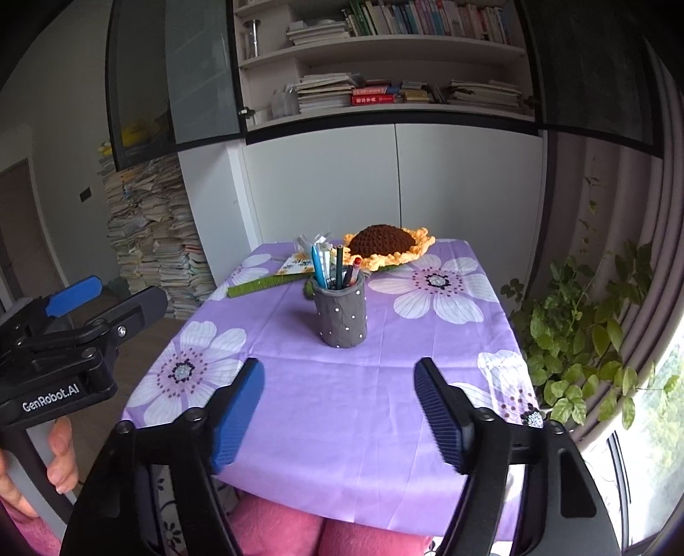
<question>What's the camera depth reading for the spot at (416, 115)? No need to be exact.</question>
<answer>697 millimeters</answer>
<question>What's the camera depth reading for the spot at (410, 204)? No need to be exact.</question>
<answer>836 millimeters</answer>
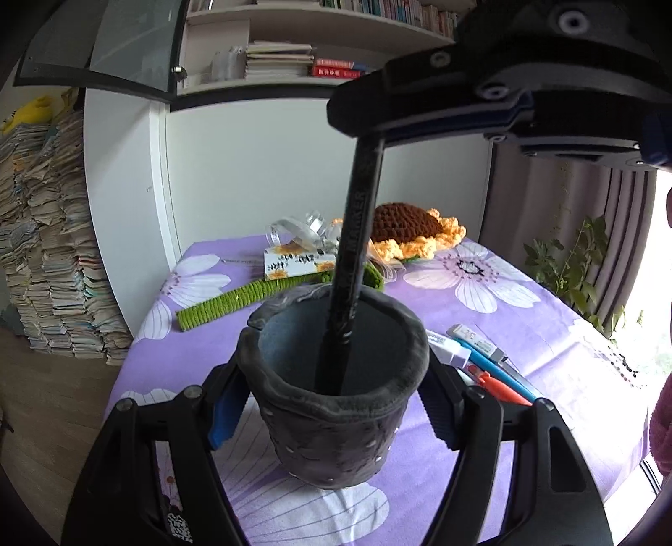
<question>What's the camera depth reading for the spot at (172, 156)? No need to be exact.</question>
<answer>519 millimeters</answer>
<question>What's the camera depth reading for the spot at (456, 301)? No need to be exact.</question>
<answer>308 millimeters</answer>
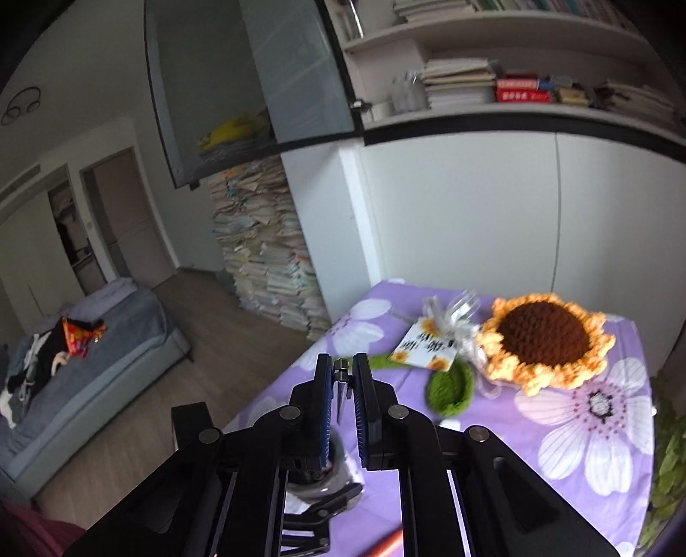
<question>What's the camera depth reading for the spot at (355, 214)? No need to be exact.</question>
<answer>724 millimeters</answer>
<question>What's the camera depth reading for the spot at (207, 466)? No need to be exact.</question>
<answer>52 millimeters</answer>
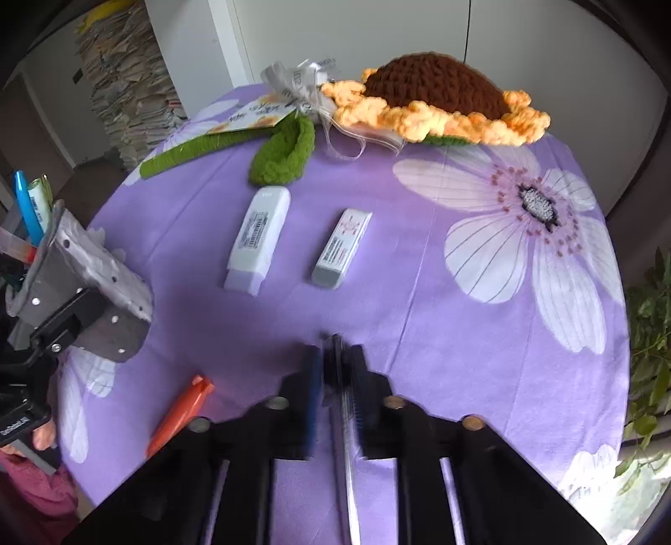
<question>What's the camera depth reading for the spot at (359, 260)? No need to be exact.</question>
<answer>155 millimeters</answer>
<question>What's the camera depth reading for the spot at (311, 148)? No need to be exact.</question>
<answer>168 millimeters</answer>
